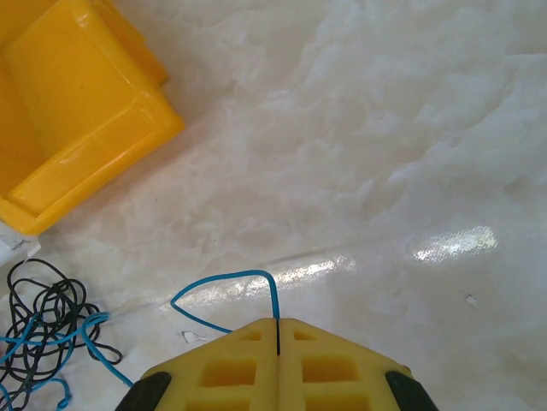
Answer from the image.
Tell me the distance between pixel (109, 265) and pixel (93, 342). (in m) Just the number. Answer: 0.050
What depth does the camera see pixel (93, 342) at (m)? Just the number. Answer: 0.217
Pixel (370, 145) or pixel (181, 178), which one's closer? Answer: pixel (370, 145)
